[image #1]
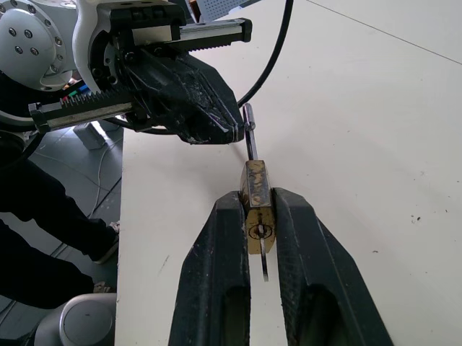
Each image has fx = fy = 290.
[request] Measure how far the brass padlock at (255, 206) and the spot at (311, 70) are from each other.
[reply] 28.4 centimetres
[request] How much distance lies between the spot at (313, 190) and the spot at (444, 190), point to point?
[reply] 8.5 centimetres
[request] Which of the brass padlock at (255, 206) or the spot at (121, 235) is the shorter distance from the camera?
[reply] the brass padlock at (255, 206)
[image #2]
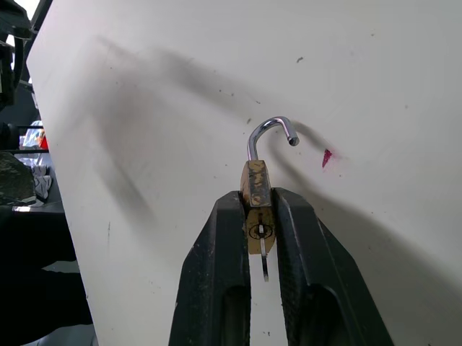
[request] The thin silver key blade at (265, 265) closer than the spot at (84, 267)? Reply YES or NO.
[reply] YES
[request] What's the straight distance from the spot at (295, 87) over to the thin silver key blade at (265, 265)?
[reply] 7.0 centimetres
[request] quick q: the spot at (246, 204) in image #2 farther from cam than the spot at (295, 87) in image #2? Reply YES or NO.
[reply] NO
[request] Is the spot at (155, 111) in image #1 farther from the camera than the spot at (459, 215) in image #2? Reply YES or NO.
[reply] YES
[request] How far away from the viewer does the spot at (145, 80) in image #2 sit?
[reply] 19.4 centimetres
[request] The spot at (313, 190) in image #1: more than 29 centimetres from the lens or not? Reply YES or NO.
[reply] NO
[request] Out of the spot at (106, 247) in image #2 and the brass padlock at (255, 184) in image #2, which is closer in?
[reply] the brass padlock at (255, 184) in image #2
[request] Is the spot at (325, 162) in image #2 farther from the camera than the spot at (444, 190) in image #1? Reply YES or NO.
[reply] NO
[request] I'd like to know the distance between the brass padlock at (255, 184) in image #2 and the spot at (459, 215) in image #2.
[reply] 5.6 centimetres
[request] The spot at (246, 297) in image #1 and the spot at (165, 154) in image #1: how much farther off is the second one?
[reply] 25.5 centimetres
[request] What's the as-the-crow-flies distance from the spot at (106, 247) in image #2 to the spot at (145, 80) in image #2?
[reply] 11.3 centimetres
